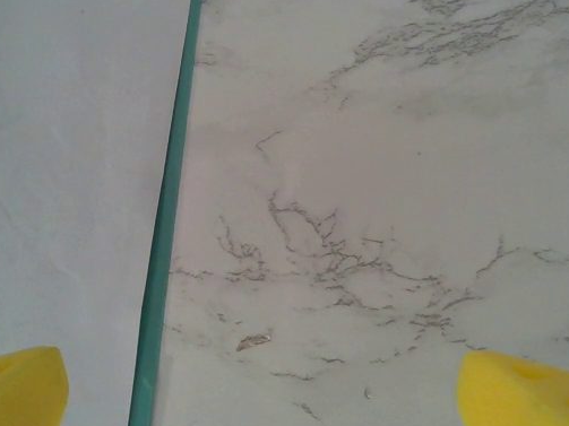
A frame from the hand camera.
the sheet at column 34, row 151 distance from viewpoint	23cm.
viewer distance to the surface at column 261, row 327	18cm.
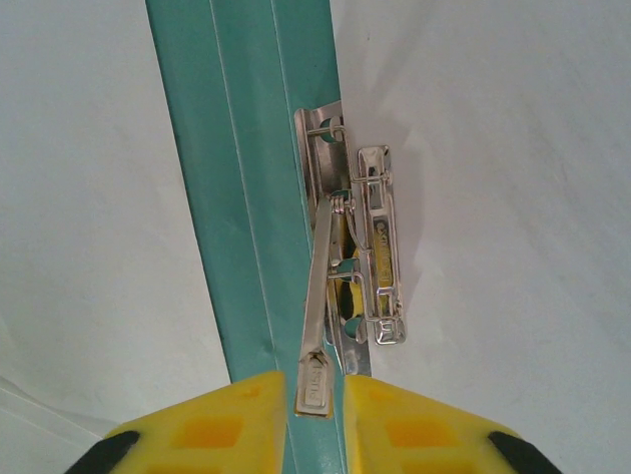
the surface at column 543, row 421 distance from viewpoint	15cm.
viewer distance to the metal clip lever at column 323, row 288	11cm.
